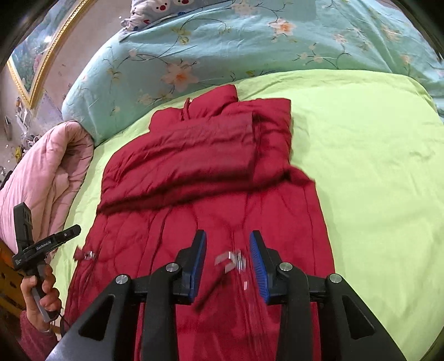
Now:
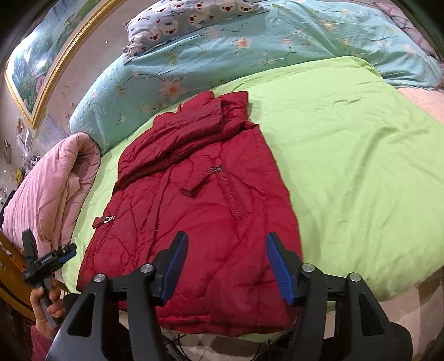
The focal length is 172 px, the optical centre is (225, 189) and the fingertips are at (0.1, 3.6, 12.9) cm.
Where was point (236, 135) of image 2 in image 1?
[273, 188]
